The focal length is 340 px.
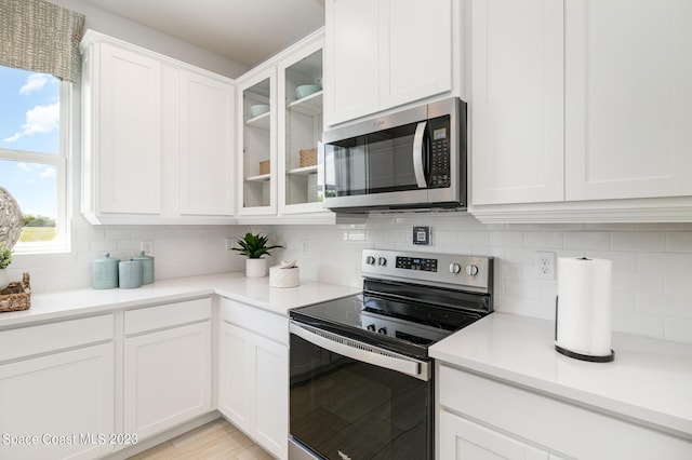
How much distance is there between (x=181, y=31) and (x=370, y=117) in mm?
1891

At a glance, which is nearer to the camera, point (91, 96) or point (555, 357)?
point (555, 357)

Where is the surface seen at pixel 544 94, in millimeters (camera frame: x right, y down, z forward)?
(675, -462, 1141)

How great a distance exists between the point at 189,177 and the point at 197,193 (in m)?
0.12

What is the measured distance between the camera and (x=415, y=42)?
142 cm

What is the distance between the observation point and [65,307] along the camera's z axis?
1.66 meters

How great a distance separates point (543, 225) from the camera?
1436mm

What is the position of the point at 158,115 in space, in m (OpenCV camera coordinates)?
(-1.23, -0.76, 2.20)

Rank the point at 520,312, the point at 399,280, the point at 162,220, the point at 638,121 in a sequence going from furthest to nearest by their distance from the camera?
the point at 162,220 > the point at 399,280 > the point at 520,312 > the point at 638,121

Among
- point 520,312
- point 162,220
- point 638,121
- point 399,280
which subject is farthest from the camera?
point 162,220

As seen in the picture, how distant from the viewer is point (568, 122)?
109 centimetres

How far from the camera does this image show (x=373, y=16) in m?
1.57

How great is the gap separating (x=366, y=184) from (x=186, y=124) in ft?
4.95

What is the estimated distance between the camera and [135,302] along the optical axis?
183 centimetres

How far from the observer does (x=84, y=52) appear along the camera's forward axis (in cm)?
209

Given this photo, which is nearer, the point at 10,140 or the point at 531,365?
the point at 531,365

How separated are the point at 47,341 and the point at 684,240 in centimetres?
264

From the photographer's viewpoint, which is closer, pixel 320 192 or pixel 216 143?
pixel 320 192

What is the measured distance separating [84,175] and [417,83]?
2.08 meters

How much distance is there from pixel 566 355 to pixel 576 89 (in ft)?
2.78

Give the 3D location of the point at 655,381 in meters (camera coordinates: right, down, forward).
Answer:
(0.81, 0.40, 0.88)

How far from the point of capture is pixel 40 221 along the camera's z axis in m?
2.09

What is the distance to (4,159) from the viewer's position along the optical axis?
6.52 ft
